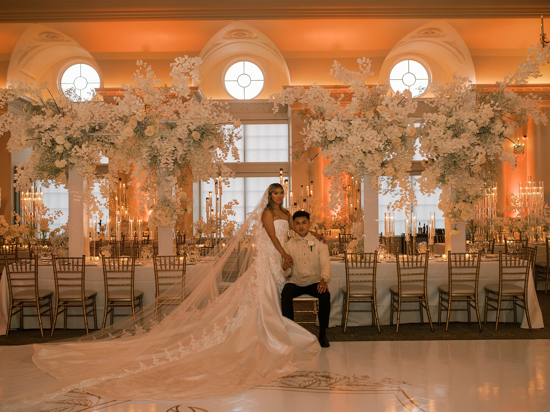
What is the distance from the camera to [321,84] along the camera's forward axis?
44.6 feet

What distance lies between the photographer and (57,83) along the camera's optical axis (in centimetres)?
1470

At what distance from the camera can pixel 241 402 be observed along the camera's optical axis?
3490 millimetres

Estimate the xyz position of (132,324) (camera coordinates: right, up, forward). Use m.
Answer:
(-1.74, -1.45, 5.08)

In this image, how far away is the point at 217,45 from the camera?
13.9 m

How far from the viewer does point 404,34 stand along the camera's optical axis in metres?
12.6

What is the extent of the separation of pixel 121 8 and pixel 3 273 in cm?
806

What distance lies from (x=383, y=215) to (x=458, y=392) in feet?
41.3

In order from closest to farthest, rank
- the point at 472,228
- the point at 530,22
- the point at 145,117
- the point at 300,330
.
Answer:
1. the point at 300,330
2. the point at 145,117
3. the point at 472,228
4. the point at 530,22

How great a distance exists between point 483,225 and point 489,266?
370cm

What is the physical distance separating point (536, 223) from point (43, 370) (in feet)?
37.5

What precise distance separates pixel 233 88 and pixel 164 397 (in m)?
13.0

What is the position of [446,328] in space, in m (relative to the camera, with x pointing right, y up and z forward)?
(2.35, -1.68, 5.70)

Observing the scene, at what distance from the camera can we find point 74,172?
21.5 feet

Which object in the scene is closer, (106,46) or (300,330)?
(300,330)

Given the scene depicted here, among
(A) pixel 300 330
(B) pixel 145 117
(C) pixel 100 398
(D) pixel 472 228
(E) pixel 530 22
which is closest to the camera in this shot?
(C) pixel 100 398

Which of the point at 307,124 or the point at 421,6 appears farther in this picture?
the point at 421,6

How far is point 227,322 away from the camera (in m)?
4.70

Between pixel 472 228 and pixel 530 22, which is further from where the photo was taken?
pixel 530 22

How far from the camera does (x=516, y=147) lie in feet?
20.4

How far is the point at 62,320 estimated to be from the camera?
614 centimetres

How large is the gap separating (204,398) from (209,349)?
93 centimetres

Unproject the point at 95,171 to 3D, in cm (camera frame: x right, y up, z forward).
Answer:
(-286, 55, 663)
